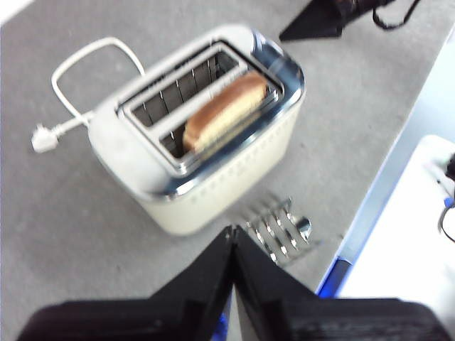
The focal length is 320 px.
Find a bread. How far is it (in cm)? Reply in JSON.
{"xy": [240, 97], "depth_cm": 33.7}
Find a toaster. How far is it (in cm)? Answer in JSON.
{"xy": [183, 188], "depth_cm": 32.7}
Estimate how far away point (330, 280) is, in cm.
48.0
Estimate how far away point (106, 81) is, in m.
0.599
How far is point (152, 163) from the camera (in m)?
0.333
